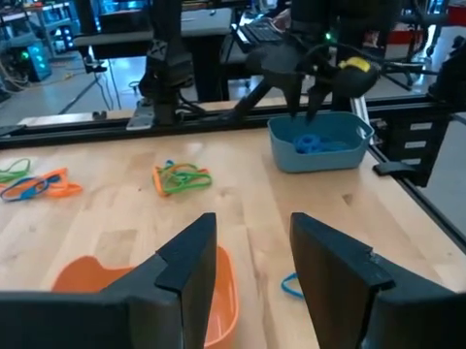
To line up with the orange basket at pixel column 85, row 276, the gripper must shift left.
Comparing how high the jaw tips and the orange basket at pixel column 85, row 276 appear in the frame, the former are higher.
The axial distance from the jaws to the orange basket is 0.148 metres.
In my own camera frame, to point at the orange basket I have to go down.
